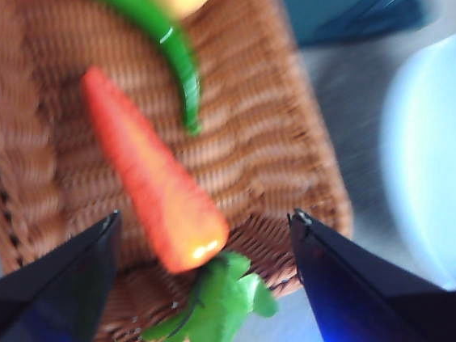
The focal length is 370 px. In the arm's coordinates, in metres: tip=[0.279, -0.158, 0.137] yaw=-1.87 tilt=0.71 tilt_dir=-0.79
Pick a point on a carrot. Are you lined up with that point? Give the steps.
Carrot: at (149, 176)
Where the gripper would land if lowered vertically: (161, 229)
Error right in the image ≈ -0.006 m
Error up in the image ≈ 0.029 m
Image right, in the arm's axes = (cos(yaw), sin(yaw)) = (cos(-1.87), sin(-1.87)) = (-0.295, -0.956)
Image up, in the arm's axes = (-sin(yaw), cos(yaw)) = (0.956, -0.295)
Move = error right · image right + error up · image up = -0.006 · (-0.295, -0.956) + 0.029 · (0.956, -0.295) = (0.029, -0.003) m
Goal = tip + move = (0.279, -0.158) + (0.029, -0.003) = (0.308, -0.161) m
Length of the move = √(0.029² + (-0.003)²) = 0.029 m
Lined up (within 0.02 m)? 0.029 ≥ 0.02, so no
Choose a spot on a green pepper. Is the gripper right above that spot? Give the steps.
Green pepper: at (145, 23)
Where the gripper would land if lowered vertically: (161, 229)
Error right in the image ≈ -0.008 m
Error up in the image ≈ 0.137 m
Image right, in the arm's axes = (cos(yaw), sin(yaw)) = (cos(-1.87), sin(-1.87)) = (-0.295, -0.956)
Image up, in the arm's axes = (-sin(yaw), cos(yaw)) = (0.956, -0.295)
Move = error right · image right + error up · image up = -0.008 · (-0.295, -0.956) + 0.137 · (0.956, -0.295) = (0.133, -0.033) m
Goal = tip + move = (0.279, -0.158) + (0.133, -0.033) = (0.412, -0.191) m
Length of the move = √(0.133² + (-0.033)²) = 0.137 m
Lined up (within 0.02 m)? 0.137 ≥ 0.02, so no
